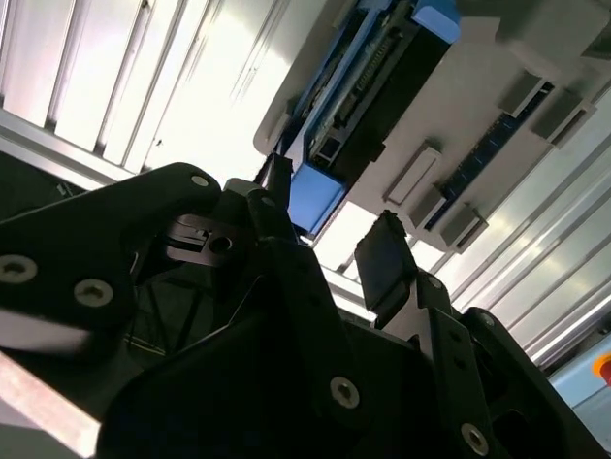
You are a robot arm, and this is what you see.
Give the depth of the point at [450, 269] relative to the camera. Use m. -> ~0.379 m.
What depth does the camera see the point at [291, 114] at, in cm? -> ~28.3 cm.
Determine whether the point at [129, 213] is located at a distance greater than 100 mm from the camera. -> No.
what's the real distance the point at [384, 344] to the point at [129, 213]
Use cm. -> ~6.4 cm.
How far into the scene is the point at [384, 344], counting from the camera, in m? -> ~0.089 m.
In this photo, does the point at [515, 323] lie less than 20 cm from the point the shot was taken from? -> No.
